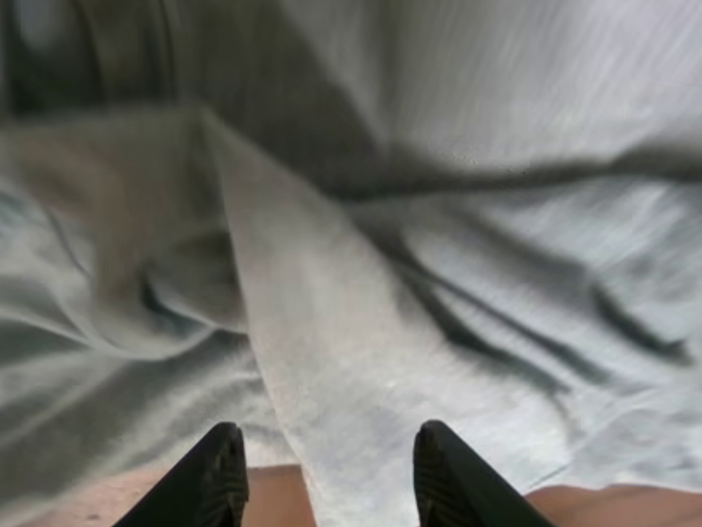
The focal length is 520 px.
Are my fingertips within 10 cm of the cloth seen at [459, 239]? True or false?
true
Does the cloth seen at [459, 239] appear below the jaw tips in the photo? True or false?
false
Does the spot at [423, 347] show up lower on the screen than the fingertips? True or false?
false
